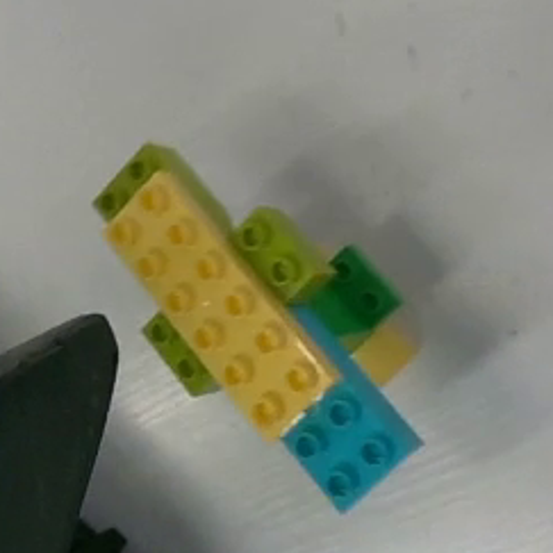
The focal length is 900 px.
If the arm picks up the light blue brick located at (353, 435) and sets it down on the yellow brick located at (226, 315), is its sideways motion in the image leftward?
yes
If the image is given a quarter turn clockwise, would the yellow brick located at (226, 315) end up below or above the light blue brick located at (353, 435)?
above
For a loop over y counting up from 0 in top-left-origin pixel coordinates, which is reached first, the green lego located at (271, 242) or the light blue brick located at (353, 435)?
the green lego
